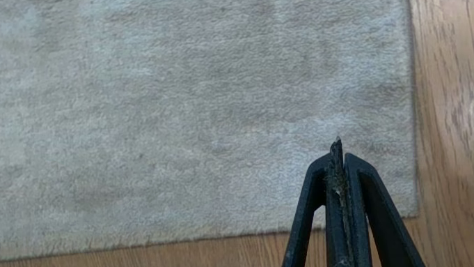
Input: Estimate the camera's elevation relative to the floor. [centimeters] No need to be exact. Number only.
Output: 57
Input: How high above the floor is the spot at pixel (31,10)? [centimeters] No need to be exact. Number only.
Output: 2
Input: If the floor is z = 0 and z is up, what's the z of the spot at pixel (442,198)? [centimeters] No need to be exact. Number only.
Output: 0
